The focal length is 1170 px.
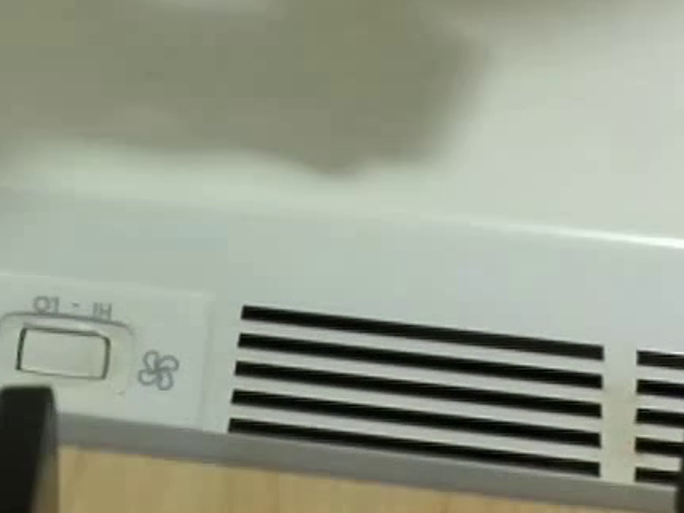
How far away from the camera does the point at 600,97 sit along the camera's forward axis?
0.25 metres

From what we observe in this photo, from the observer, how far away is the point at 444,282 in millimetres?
274

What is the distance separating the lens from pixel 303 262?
27.2cm

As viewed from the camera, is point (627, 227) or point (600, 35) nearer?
point (600, 35)

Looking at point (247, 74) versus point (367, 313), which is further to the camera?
point (367, 313)

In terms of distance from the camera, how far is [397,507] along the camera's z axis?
0.816 feet

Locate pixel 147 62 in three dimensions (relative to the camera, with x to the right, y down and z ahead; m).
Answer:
(-0.041, -0.041, 0.244)

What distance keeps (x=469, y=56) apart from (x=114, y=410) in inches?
4.22

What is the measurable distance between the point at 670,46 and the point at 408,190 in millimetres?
61

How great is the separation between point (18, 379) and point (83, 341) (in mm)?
17

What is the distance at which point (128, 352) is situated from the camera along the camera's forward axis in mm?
262

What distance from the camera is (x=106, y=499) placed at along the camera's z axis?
0.794ft

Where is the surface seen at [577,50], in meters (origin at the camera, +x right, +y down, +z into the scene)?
(0.045, -0.040, 0.243)

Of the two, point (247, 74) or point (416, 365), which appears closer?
point (247, 74)

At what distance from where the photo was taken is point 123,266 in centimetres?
26.7

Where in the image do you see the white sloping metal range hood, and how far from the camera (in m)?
(214, 61), 0.244 m

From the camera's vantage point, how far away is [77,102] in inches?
9.94

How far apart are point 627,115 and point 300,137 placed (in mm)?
67
